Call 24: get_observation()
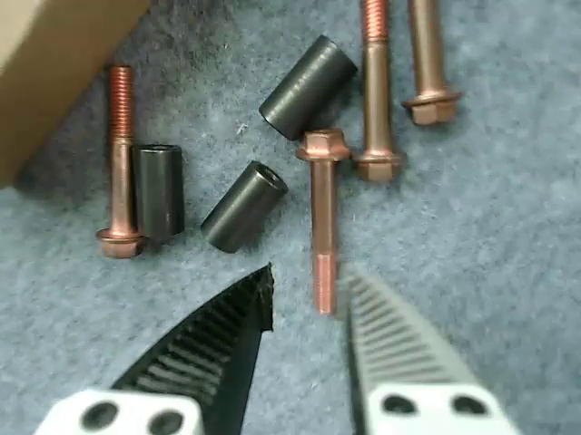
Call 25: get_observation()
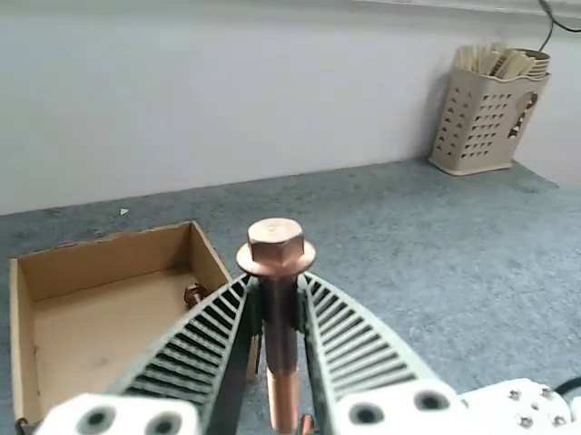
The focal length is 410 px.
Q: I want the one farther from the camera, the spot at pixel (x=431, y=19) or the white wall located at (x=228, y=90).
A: spot at pixel (x=431, y=19)
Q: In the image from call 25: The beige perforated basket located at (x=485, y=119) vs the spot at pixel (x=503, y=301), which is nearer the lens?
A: spot at pixel (x=503, y=301)
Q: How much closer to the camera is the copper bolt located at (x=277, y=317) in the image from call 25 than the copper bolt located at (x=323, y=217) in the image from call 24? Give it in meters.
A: 0.04
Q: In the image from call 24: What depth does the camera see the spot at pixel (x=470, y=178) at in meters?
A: 0.16
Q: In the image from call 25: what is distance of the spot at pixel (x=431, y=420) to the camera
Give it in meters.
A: 0.07
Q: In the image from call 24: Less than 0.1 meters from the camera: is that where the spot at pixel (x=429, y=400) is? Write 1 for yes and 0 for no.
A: 1
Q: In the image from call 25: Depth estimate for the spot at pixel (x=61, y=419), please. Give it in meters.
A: 0.07
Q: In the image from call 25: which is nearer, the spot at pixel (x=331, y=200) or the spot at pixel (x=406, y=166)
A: spot at pixel (x=331, y=200)
